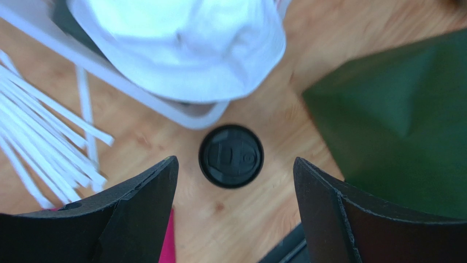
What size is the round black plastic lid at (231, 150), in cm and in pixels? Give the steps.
Real span ≈ 8.3 cm
Endpoints: (231, 124), (231, 188)
Span in pixels = 188 - 124 = 64 px
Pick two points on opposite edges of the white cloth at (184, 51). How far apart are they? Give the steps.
Real span ≈ 23.9 cm
Endpoints: (102, 51), (284, 51)
Span in pixels = 284 - 102 = 182 px
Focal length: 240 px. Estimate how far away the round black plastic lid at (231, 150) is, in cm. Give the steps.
Depth = focal length × real span / span in pixels = 240 × 8.3 / 64 = 31.1 cm
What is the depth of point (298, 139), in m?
0.423
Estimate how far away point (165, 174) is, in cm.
12.0
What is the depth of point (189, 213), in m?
0.402
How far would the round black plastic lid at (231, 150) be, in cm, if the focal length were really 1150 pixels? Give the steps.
Depth = focal length × real span / span in pixels = 1150 × 8.3 / 64 = 149.1 cm
